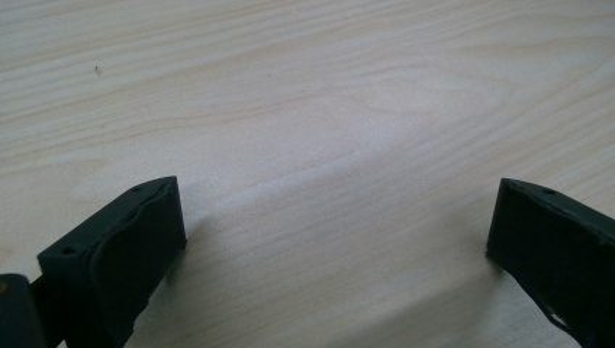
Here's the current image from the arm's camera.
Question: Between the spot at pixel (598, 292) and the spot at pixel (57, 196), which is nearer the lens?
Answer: The spot at pixel (598, 292)

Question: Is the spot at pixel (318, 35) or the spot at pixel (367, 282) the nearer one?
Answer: The spot at pixel (367, 282)

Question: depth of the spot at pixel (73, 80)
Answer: About 0.128 m

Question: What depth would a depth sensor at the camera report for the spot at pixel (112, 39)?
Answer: About 0.138 m

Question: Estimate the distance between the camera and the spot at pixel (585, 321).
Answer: About 0.063 m

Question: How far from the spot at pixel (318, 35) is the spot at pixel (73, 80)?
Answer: About 0.104 m

